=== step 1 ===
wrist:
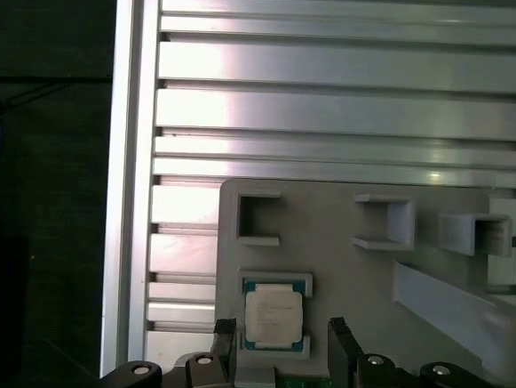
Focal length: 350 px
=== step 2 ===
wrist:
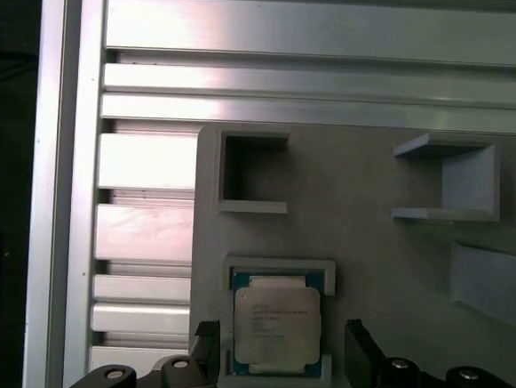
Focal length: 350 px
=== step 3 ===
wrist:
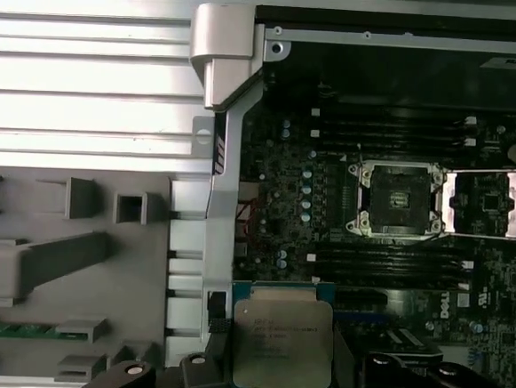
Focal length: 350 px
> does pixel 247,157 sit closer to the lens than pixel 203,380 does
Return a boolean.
false
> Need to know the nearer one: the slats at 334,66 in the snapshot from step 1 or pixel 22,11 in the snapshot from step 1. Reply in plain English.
The nearer one is the slats at 334,66 in the snapshot from step 1.
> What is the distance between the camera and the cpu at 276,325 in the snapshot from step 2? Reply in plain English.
About 17.5 cm from the camera.
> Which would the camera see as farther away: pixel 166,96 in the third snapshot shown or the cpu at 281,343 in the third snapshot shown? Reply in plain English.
That's pixel 166,96 in the third snapshot shown.
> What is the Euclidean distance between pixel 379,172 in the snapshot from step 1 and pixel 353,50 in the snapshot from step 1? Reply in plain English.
10.3 cm or so.
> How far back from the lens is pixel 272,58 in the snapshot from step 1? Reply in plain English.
29.2 cm or so.
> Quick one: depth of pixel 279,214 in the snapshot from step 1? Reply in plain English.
Roughly 28.4 cm.
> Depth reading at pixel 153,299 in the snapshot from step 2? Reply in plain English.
19.9 cm.
